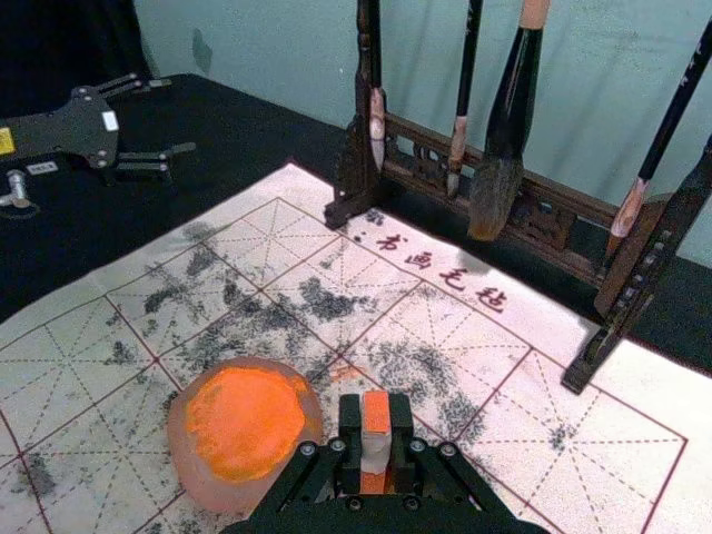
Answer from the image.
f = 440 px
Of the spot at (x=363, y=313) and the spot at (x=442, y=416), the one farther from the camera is the spot at (x=363, y=313).
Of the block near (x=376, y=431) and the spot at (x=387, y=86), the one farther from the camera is the spot at (x=387, y=86).
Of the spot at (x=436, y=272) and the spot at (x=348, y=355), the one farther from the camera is the spot at (x=436, y=272).
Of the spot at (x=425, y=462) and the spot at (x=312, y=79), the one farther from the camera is the spot at (x=312, y=79).
